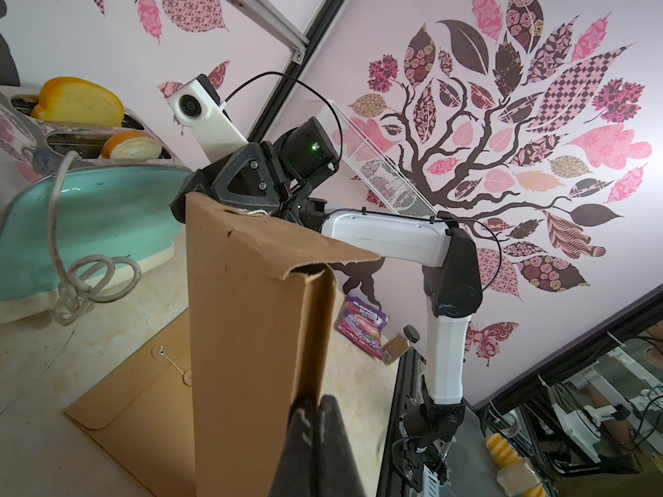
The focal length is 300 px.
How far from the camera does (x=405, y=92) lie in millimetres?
788

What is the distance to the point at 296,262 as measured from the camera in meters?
0.08

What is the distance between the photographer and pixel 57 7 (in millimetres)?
362

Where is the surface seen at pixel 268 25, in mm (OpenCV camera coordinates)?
(-140, -463, 656)

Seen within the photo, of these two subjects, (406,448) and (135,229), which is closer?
(135,229)

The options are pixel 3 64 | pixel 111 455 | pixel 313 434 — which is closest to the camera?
pixel 313 434

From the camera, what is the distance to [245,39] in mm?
652

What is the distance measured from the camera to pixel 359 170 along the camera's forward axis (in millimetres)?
855

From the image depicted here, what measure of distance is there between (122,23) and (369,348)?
75.3 cm

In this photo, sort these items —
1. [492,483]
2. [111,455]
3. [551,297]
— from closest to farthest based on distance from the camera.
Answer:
[111,455] < [492,483] < [551,297]

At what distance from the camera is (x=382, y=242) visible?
1.340ft

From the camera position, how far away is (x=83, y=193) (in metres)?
0.29

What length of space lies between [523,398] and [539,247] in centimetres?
39.8

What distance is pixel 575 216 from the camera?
2.451 ft

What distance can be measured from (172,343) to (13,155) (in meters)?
0.28

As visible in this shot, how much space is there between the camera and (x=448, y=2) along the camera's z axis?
28.43 inches

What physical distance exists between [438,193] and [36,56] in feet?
2.67

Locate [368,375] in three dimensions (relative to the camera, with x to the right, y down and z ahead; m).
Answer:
(0.081, 0.269, 0.700)

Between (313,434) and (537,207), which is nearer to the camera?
(313,434)

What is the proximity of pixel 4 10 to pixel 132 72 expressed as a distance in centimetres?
17.6

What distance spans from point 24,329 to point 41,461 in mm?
141

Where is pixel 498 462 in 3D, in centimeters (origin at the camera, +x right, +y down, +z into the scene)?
(40.8, 49.5, 78.4)

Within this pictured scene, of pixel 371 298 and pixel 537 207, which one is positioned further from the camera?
pixel 371 298
